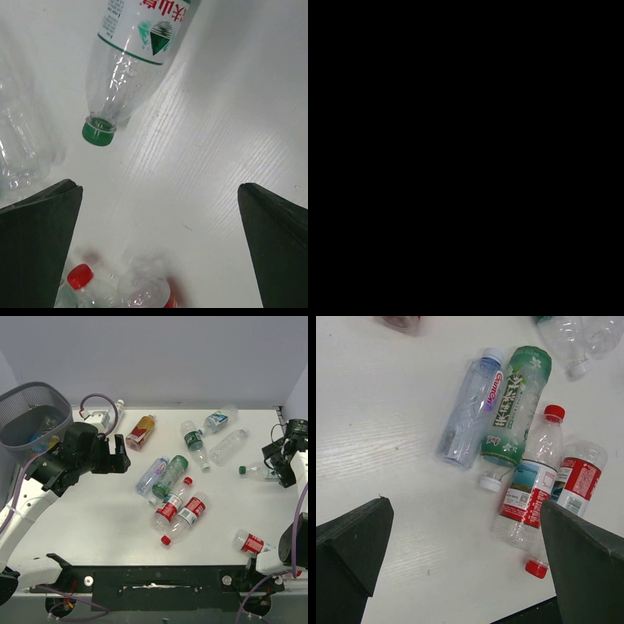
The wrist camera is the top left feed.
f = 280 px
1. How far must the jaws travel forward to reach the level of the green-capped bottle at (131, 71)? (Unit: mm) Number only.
118
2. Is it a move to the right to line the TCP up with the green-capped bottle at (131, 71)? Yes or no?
no
